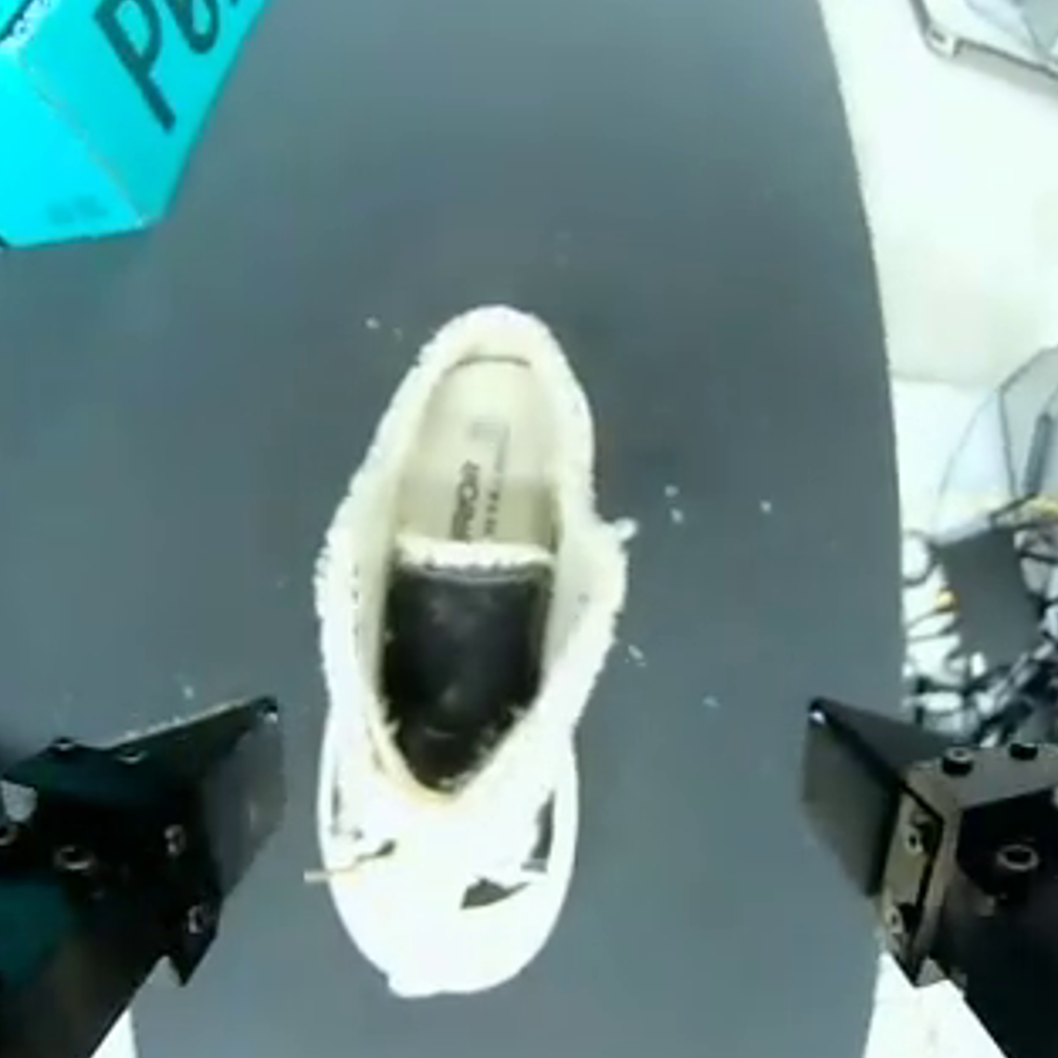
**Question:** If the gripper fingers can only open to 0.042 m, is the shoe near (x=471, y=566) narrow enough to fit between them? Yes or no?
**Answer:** No

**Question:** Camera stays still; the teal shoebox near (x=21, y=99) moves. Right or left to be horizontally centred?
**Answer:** right

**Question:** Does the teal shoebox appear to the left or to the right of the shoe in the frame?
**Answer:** left

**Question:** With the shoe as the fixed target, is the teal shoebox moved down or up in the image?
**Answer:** down

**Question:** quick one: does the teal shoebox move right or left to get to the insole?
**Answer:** right

